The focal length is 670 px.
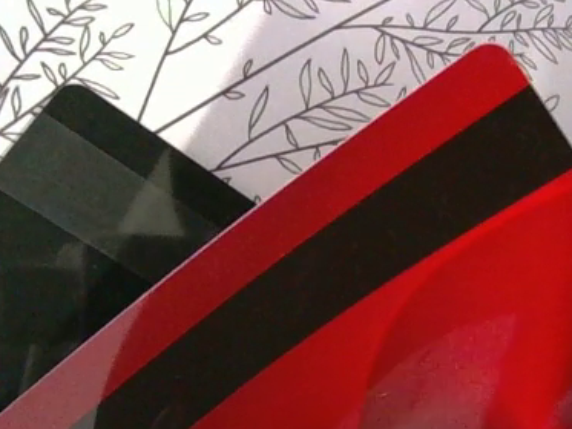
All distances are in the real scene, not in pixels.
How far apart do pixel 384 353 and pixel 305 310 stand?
1.2 cm

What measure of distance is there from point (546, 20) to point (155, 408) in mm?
103

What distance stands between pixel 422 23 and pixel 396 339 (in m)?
0.06

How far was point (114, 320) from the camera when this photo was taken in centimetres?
9.3

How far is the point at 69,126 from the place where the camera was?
0.10 metres

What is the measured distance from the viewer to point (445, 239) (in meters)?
0.08

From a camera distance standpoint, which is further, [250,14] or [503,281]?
[250,14]

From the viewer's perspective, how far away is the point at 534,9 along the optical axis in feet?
0.42

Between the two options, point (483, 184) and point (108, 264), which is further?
point (108, 264)

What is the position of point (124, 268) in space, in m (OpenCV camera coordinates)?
(-0.023, 0.008, 0.104)

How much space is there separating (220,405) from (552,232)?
50 millimetres

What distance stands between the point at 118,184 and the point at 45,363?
28mm

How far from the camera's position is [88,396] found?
3.70 inches

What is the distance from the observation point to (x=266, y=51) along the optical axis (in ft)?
0.38

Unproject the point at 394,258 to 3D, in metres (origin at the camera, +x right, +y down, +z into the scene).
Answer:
(0.014, 0.006, 0.084)

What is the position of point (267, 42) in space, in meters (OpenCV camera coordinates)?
(-0.003, -0.029, 0.115)

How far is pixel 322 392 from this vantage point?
0.09 meters

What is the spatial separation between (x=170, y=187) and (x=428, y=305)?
4.5 centimetres

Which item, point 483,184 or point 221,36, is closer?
point 483,184

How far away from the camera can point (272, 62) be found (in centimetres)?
11.4

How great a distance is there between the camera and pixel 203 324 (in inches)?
3.55
